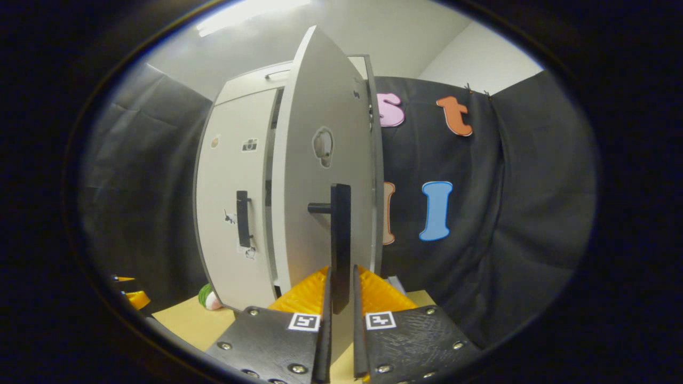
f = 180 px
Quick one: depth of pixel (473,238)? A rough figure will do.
648 millimetres.
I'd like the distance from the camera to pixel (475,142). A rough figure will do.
612 millimetres.
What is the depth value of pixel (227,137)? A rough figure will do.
362 millimetres.
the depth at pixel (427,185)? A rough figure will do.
671 millimetres.
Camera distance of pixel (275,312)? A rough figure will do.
62 millimetres.
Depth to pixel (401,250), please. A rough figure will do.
718 millimetres.
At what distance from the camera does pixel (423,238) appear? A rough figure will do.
695 millimetres.
